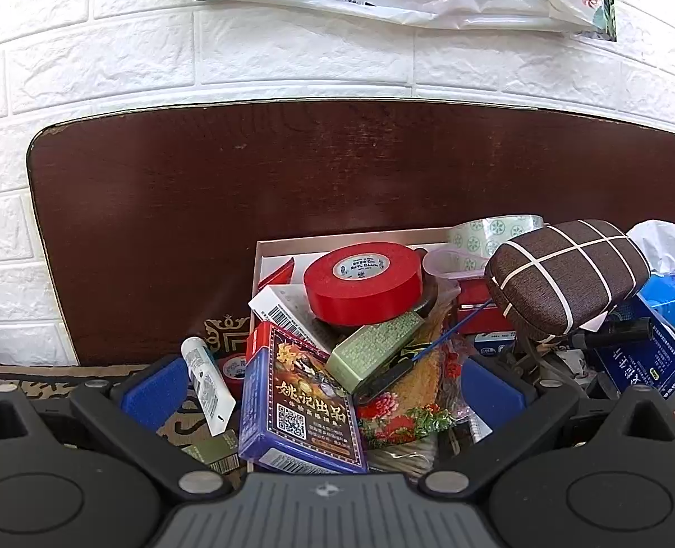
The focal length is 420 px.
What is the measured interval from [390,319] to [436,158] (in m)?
0.197

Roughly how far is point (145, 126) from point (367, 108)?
0.622ft

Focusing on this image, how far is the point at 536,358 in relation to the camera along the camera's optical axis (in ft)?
0.724

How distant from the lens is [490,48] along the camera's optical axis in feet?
1.168

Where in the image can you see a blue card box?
(299, 409)

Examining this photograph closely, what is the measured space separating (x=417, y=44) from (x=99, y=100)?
0.963ft

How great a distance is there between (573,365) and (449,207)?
190 mm

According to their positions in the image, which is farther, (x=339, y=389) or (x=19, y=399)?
(x=339, y=389)

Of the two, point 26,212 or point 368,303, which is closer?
point 368,303

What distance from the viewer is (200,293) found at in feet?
1.254

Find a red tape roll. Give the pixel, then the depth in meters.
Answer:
[361, 282], 0.237 meters

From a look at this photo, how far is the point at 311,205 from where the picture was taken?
366mm

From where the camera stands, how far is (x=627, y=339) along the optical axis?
0.210 meters

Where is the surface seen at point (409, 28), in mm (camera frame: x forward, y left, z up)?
(334, -68, 224)

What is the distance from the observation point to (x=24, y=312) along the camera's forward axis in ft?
1.205

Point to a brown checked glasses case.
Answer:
[566,277]

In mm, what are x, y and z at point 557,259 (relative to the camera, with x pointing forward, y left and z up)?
(193, -112, 7)

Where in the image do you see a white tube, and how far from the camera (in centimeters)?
(207, 383), 33.0 centimeters

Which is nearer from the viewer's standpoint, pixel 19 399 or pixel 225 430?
pixel 19 399

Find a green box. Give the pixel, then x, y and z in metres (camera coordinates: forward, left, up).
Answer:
[378, 350], at (0.224, -0.022, -0.041)

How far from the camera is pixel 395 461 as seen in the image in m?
0.203

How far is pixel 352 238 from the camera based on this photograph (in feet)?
1.234
